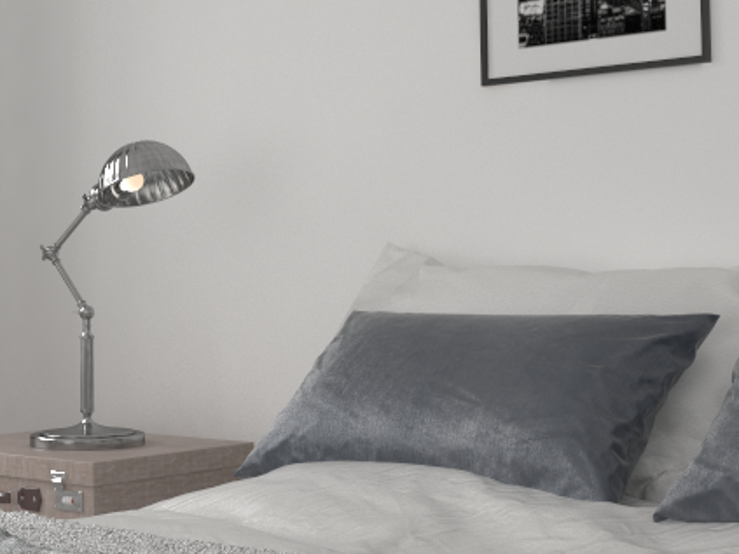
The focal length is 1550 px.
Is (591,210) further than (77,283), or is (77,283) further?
(77,283)

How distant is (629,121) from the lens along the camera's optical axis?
10.8 feet

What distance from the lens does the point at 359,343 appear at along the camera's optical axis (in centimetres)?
306

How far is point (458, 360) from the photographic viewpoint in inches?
113

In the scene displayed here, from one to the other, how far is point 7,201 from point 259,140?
3.31ft

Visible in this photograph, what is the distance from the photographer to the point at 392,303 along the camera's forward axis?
10.9 feet

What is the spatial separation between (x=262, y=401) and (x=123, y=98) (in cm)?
95

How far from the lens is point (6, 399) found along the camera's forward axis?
4.54 meters

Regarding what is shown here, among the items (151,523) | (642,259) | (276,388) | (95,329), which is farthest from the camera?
(95,329)

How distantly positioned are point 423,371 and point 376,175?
3.03 feet

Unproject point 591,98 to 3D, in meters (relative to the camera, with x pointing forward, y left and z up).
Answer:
(3.35, -0.47, 0.38)

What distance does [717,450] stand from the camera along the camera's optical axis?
245 centimetres

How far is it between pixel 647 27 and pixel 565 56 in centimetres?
20

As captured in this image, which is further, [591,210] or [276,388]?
[276,388]

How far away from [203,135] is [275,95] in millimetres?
263

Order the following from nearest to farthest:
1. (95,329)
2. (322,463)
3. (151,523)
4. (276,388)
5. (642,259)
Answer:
(151,523) → (322,463) → (642,259) → (276,388) → (95,329)

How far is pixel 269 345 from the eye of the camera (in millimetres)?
3906

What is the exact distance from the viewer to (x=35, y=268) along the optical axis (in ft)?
14.6

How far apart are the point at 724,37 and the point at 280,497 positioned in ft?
4.32

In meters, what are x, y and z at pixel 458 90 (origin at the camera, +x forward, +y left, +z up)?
(3.55, -0.20, 0.43)

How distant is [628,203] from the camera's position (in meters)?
3.30

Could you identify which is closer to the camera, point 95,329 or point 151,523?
point 151,523

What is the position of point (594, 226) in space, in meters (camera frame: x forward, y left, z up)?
(3.35, -0.48, 0.11)
